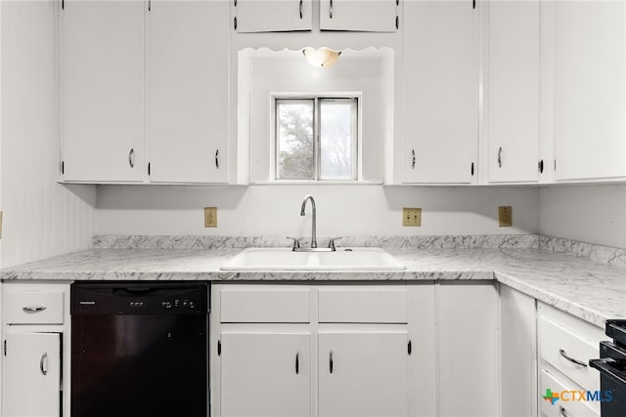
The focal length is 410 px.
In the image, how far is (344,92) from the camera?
233cm

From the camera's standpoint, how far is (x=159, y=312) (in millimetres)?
1625

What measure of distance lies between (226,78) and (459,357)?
65.0 inches

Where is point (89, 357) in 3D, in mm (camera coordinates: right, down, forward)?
(-897, 601, 1631)

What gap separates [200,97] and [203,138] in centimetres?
20

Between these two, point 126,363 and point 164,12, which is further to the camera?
point 164,12

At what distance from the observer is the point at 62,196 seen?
2047 mm

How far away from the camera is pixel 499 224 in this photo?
7.72 feet

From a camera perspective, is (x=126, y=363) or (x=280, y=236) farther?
(x=280, y=236)

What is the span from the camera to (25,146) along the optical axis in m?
1.79

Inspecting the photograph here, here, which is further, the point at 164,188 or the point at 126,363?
the point at 164,188

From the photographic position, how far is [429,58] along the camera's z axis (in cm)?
199

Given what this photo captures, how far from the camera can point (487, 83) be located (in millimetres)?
1964

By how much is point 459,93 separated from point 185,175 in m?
1.41

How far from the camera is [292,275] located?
165 cm

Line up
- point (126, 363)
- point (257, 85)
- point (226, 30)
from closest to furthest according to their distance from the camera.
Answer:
point (126, 363)
point (226, 30)
point (257, 85)

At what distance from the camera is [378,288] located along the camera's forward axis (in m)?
1.68

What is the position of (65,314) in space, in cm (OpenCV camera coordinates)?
(-101, 43, 165)

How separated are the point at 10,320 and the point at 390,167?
1818 millimetres

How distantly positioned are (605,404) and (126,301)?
5.14ft

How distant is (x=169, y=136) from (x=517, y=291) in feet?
5.54

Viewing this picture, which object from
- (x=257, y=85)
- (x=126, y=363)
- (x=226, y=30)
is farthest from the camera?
(x=257, y=85)

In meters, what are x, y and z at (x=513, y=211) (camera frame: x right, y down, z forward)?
(1.16, 0.02, 2.35)
